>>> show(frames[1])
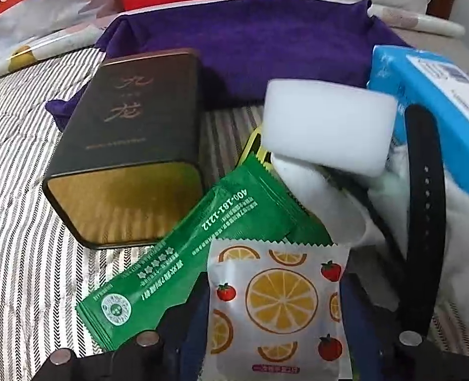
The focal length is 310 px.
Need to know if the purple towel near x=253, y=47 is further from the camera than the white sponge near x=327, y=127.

Yes.

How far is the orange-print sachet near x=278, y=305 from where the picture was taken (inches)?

4.2

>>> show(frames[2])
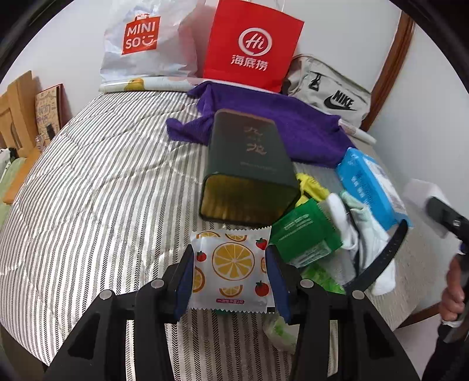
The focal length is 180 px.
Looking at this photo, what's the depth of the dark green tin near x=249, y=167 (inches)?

5.3

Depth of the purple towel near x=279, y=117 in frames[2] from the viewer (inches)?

14.2

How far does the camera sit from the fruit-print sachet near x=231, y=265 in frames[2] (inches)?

4.4

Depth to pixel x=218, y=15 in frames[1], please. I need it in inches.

14.2

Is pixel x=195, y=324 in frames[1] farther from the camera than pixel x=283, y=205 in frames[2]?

No.

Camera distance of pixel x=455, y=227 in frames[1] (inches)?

4.7

